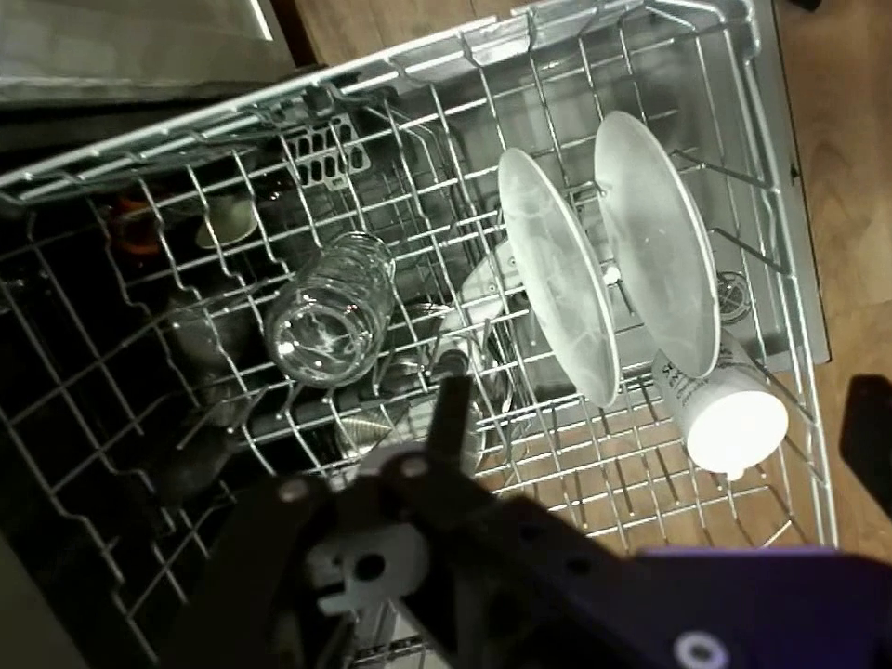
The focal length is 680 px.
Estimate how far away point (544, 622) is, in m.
0.081
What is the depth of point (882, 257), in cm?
121.4
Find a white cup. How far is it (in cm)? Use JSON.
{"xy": [737, 432], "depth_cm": 53.0}
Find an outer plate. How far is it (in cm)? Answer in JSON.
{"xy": [661, 242], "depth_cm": 46.8}
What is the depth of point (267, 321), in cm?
44.5
